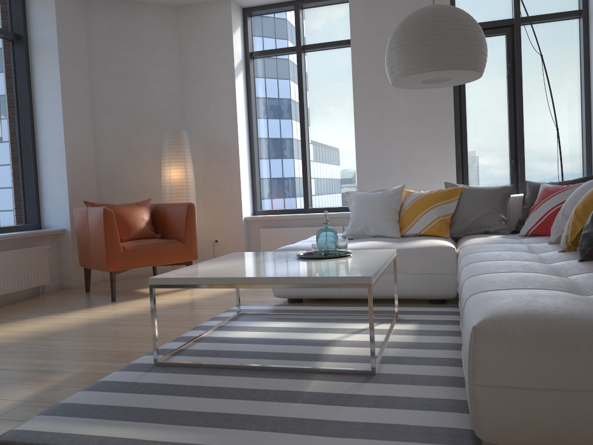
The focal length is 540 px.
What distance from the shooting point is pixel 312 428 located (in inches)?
72.5

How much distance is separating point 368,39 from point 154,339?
4.04m

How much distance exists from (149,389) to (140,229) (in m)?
2.81

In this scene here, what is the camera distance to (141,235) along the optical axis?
492 cm

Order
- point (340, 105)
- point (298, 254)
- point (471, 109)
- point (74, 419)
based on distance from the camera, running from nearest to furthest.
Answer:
point (74, 419) < point (298, 254) < point (471, 109) < point (340, 105)

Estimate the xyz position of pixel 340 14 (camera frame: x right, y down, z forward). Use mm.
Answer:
(499, -2335, 6046)

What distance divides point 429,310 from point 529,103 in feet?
10.2

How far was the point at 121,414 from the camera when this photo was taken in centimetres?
205

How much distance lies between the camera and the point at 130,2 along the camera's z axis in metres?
5.83

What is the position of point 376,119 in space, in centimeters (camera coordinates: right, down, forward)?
(82, -106, 555)

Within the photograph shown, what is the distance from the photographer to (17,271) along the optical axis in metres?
4.69

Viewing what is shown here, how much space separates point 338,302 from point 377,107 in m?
2.39

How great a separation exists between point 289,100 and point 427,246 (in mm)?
3152

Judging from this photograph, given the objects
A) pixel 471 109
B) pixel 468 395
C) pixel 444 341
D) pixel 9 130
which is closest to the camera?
pixel 468 395

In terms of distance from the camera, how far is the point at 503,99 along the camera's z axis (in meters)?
5.63

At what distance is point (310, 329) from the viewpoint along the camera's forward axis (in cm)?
321

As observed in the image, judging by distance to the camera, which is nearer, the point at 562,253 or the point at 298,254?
the point at 562,253

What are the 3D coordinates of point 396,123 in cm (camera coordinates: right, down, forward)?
(102, -101, 549)

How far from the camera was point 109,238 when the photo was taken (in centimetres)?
446

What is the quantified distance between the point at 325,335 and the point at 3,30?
4.31m

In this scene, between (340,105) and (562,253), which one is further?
(340,105)

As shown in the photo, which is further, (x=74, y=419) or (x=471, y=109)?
(x=471, y=109)

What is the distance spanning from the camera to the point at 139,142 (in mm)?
5909
